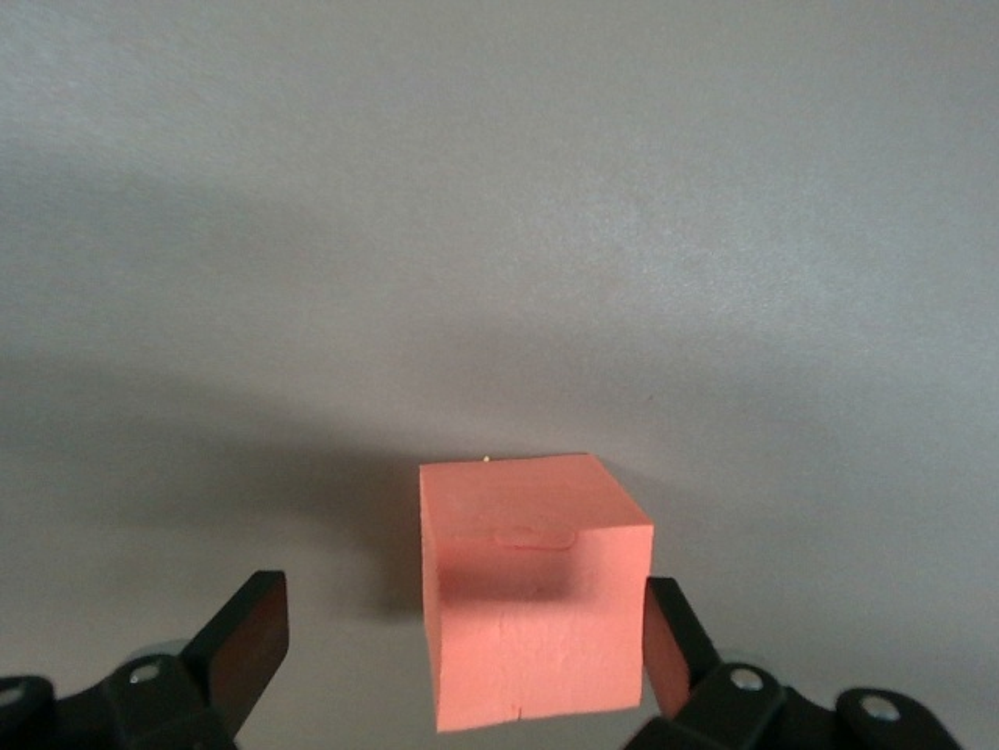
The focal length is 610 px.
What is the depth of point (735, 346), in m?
0.21
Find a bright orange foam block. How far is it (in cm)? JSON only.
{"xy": [536, 542], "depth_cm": 15.7}
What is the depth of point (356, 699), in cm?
22.3
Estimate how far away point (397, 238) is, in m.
0.19
